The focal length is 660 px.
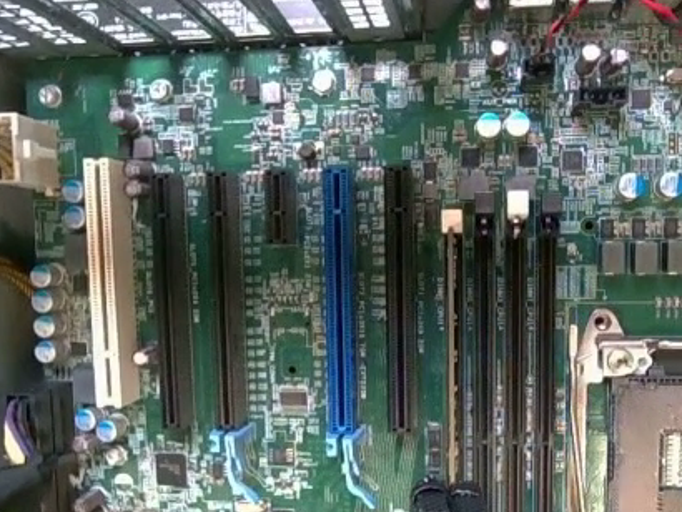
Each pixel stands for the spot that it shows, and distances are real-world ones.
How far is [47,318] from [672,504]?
0.228 metres

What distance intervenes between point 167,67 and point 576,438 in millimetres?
191

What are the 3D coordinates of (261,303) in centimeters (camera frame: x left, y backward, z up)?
(2.8, -23.5, -1.7)

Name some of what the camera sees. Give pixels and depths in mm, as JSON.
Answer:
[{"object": "ram", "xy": [454, 341], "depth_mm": 219}]

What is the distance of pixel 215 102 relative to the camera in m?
0.238

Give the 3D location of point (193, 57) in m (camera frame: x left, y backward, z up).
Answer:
(0.051, -0.239, 0.069)

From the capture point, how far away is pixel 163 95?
23.9 centimetres

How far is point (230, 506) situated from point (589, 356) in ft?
0.458

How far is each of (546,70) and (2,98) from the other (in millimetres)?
189

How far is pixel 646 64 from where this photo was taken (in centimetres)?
21.1

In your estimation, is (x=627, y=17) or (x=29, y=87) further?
(x=29, y=87)

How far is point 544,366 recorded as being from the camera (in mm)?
213

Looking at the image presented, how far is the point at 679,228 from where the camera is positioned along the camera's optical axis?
208 mm

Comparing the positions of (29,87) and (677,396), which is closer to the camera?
(677,396)

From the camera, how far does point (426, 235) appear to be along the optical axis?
0.224 metres

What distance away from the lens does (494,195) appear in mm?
203

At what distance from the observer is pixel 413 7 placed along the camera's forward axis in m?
0.203
